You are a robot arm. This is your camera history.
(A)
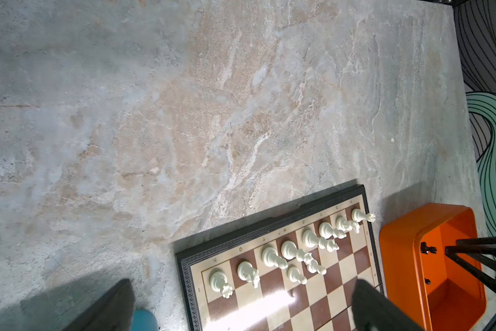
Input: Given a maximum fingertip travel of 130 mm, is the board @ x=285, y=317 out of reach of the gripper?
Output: Yes
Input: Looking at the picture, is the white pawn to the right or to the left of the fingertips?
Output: Left
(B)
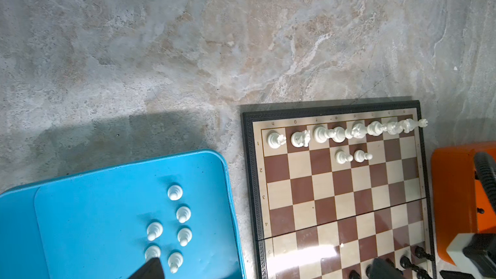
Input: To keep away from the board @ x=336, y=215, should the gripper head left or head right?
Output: Left
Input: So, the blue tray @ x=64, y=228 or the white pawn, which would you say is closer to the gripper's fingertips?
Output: The white pawn
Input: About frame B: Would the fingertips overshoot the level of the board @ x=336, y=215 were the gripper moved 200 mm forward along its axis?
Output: Yes
